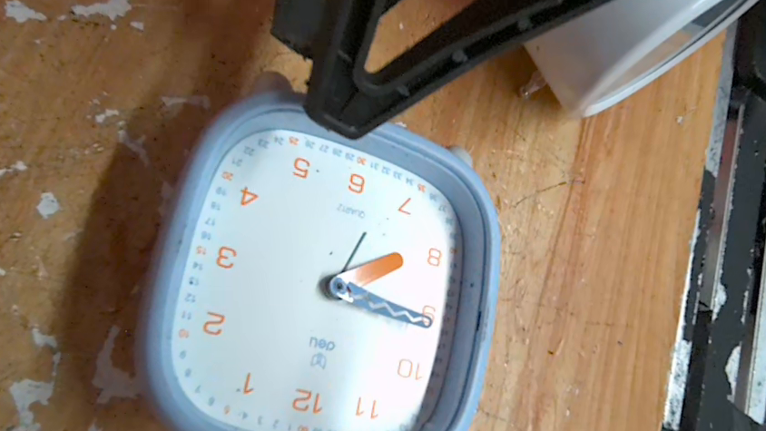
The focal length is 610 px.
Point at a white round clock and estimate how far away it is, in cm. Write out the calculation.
Pixel: (315, 333)
Edge pixels: (160, 242), (488, 352)
Apparent size = sqrt((488 - 160)^2 + (352 - 242)^2) = 346 px
True size: about 9.1 cm
Distance = focal length * true size / apparent size = 610 * 9.1 / 346 = 16.0 cm
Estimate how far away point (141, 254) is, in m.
0.17
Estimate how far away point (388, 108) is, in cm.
15.8
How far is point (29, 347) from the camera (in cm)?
15.7
